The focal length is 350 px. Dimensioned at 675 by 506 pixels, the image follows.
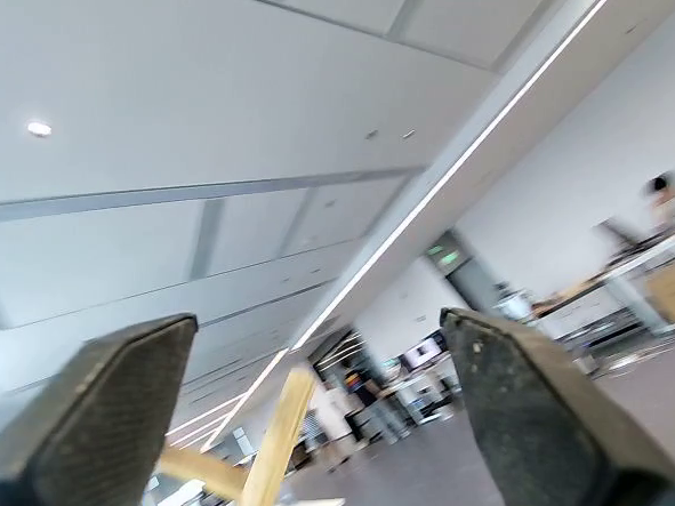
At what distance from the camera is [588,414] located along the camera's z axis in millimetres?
53

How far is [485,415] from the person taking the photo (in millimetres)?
73

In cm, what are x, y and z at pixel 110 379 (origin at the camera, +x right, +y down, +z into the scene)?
(-4.1, 2.3, 5.9)

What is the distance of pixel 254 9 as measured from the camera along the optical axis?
1496 mm

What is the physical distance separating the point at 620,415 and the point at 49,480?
8.7 cm

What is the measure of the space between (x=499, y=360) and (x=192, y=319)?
0.076 metres

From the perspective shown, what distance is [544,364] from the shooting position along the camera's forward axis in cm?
6.2

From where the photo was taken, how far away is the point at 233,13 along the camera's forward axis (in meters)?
1.458

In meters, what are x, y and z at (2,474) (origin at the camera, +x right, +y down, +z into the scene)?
(-0.046, 0.030, 0.042)

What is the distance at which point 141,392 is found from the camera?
67 millimetres

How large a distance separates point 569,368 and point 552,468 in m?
0.017

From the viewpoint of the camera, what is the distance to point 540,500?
0.058m

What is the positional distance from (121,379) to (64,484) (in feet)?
0.059

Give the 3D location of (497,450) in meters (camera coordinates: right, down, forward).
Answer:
(0.033, 0.041, 0.069)

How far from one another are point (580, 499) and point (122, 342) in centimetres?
8.3

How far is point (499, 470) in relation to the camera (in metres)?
0.070

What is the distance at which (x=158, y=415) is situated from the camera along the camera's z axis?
71 mm

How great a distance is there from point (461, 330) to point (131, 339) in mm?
74
